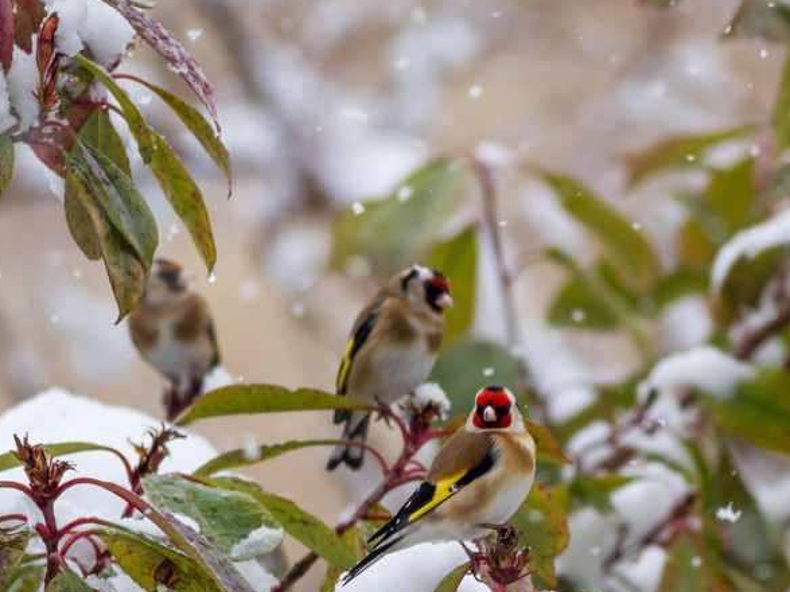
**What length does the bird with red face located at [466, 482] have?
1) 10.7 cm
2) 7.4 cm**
1)

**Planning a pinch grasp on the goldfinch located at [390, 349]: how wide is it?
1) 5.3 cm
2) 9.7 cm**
1)

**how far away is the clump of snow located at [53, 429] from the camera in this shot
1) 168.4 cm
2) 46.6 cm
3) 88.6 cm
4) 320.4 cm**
3)

